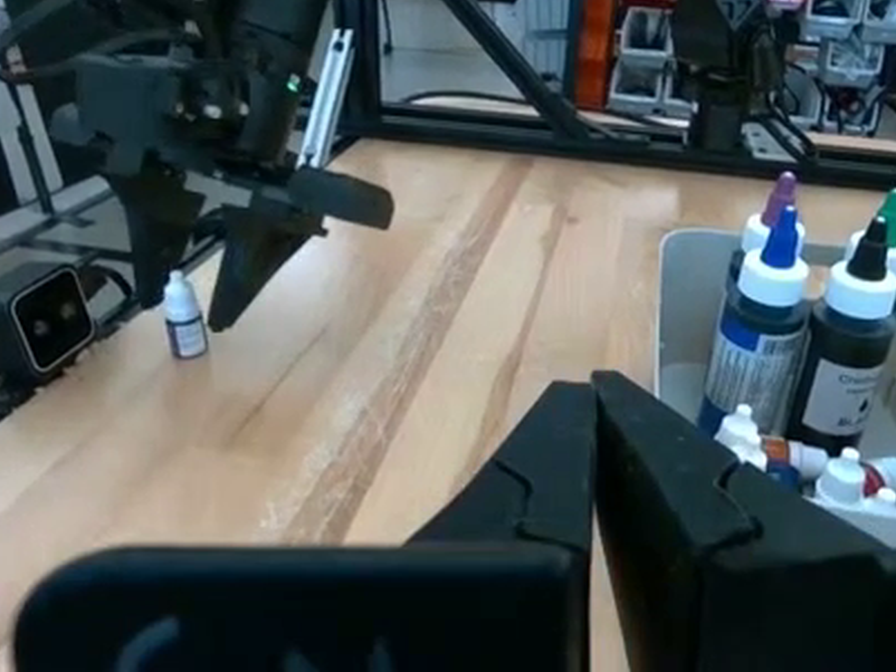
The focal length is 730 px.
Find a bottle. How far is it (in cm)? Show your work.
Position in the image: (852, 322)
Opposite edges: (817, 445), (884, 220)
Apparent size = √((884 - 817)² + (445 - 220)²) = 235 px
True size ≈ 10.6 cm
Depth = focal length · true size / apparent size = 730 · 10.6 / 235 = 32.9 cm
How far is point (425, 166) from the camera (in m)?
0.681
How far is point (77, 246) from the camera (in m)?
2.289
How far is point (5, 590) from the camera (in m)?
0.262
